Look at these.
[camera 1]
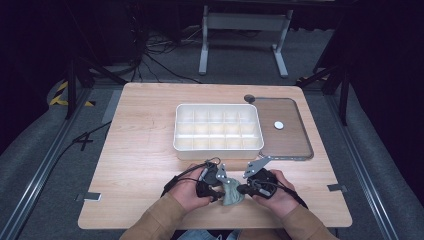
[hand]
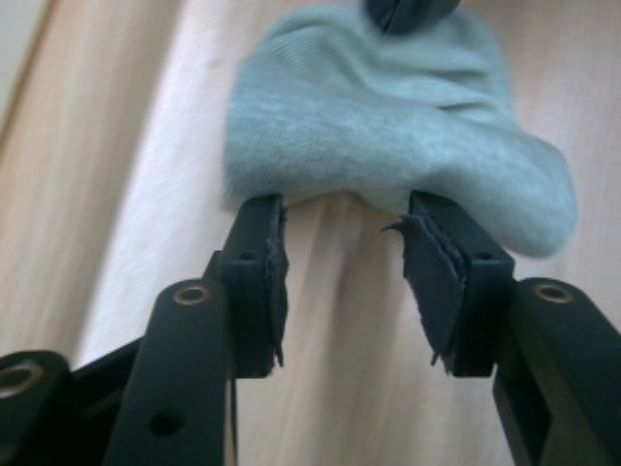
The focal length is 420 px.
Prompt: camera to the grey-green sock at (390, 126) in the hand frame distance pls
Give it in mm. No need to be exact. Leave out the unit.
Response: 90

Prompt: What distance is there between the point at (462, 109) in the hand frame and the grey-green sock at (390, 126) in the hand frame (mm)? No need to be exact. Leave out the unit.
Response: 26

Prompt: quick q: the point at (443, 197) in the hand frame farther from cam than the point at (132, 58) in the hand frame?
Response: no

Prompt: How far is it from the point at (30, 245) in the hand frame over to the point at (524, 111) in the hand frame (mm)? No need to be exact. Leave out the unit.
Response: 158

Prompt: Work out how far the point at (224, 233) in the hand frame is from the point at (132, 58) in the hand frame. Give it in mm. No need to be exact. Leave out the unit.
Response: 67

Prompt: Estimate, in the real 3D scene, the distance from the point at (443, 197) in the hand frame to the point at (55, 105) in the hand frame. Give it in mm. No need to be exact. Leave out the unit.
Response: 124

